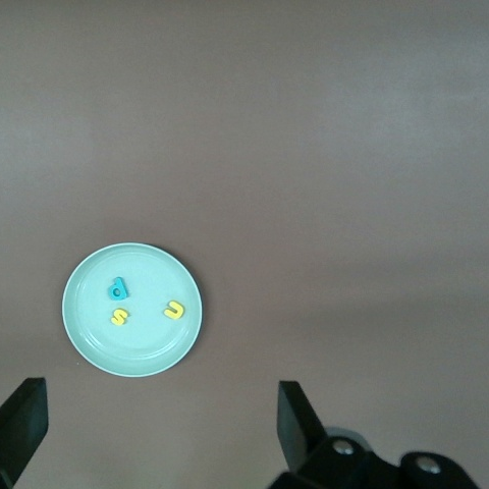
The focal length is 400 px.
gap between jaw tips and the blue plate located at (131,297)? The straight-line distance between the gripper tips and the blue plate is 421 millimetres.
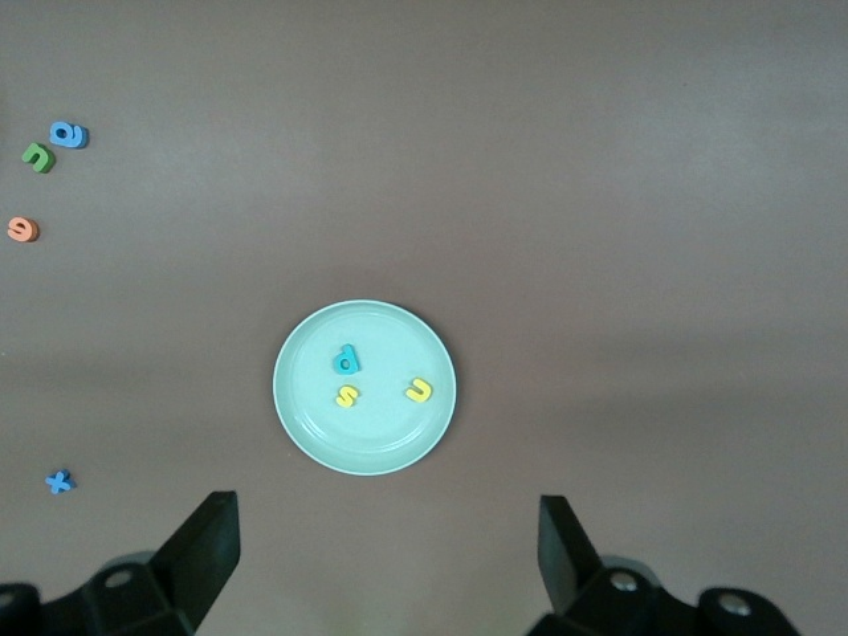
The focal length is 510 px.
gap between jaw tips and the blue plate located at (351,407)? The straight-line distance between the gripper tips and the blue plate is 425 millimetres.
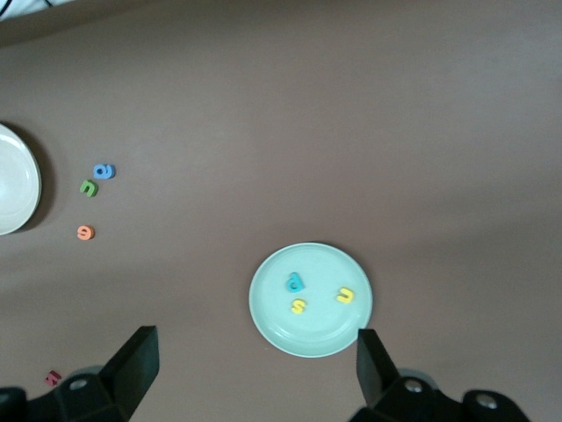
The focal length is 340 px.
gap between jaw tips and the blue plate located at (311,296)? The straight-line distance between the gripper tips and the blue plate is 423 millimetres.
